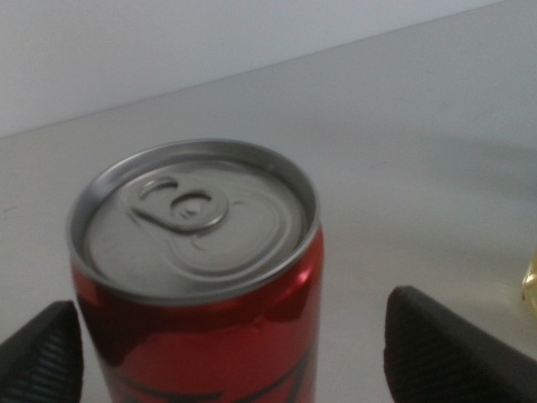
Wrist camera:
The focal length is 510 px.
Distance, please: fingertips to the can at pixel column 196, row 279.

1.1 in

